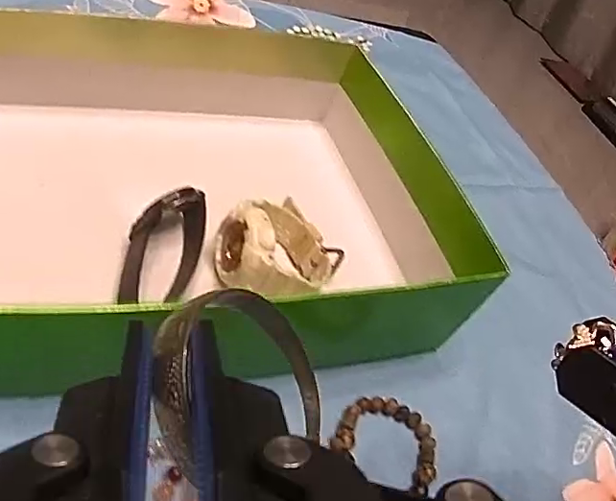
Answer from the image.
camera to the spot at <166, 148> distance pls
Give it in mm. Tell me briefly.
The camera is separated from the spot at <166, 148> by 366 mm.
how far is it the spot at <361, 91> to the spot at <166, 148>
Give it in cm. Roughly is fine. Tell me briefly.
The spot at <361, 91> and the spot at <166, 148> are 14 cm apart.
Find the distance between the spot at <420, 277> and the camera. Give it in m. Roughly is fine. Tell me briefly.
Measured from the camera, the spot at <420, 277> is 0.36 m away.
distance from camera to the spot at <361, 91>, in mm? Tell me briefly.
Seen from the camera, the spot at <361, 91> lies at a depth of 402 mm.
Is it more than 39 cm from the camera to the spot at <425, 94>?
yes
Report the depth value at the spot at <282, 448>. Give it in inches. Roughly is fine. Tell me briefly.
Looking through the camera, the spot at <282, 448> is about 3 in away.
